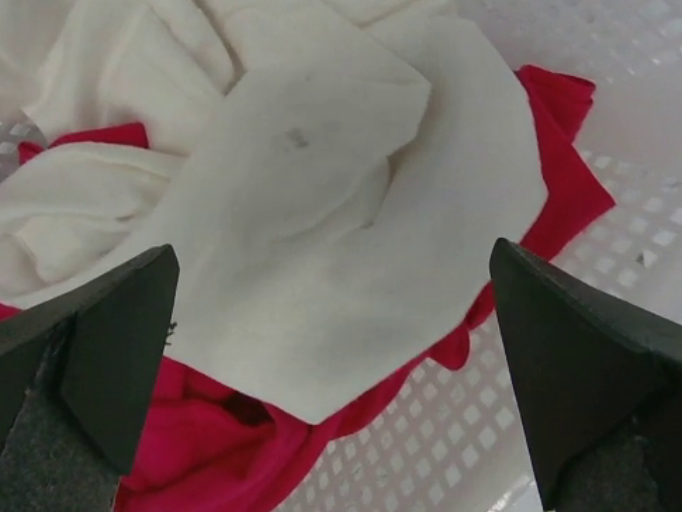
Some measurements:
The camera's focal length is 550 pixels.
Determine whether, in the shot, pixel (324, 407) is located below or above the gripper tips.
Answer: below
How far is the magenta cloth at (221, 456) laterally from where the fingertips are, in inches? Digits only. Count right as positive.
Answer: -1.9
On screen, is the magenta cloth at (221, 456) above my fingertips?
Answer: no
